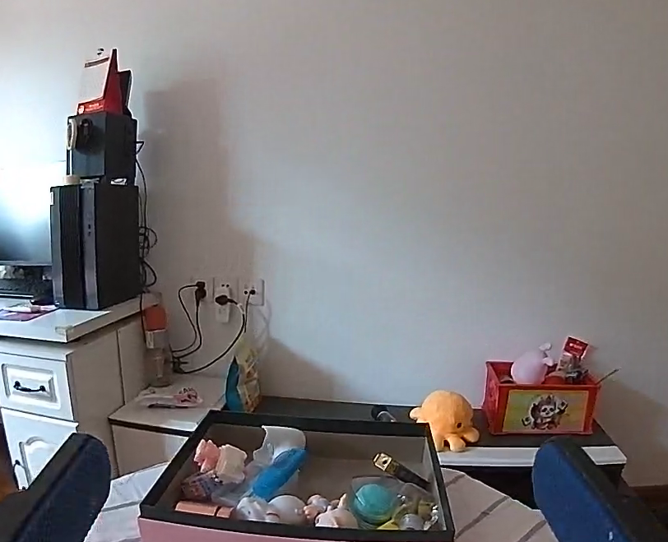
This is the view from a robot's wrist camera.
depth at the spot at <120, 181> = 146.5cm.
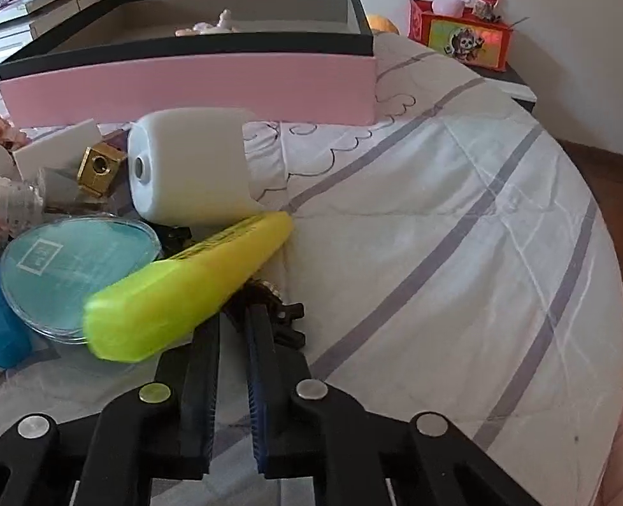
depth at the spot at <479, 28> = 101.5cm.
